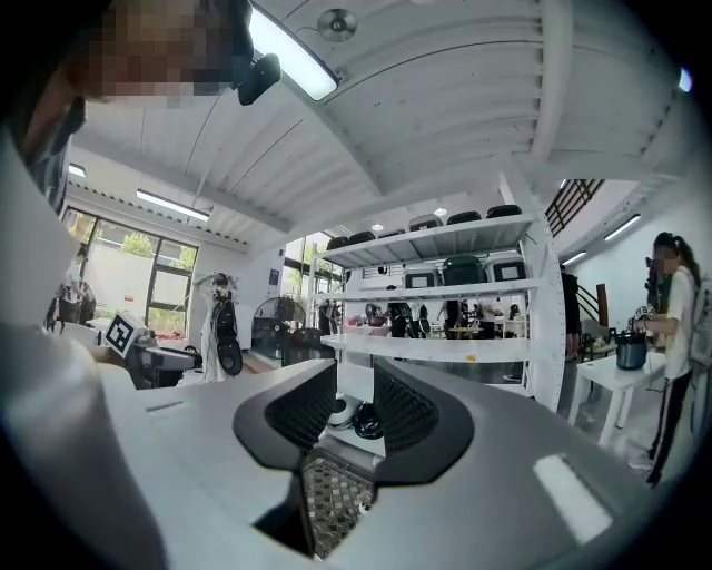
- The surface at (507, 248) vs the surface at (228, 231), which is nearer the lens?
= surface at (507, 248)
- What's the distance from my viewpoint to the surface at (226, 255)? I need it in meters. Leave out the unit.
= 3.41
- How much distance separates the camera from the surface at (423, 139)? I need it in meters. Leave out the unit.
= 1.29
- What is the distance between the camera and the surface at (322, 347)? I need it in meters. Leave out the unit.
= 1.27
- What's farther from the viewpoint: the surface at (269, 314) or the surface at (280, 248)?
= surface at (280, 248)
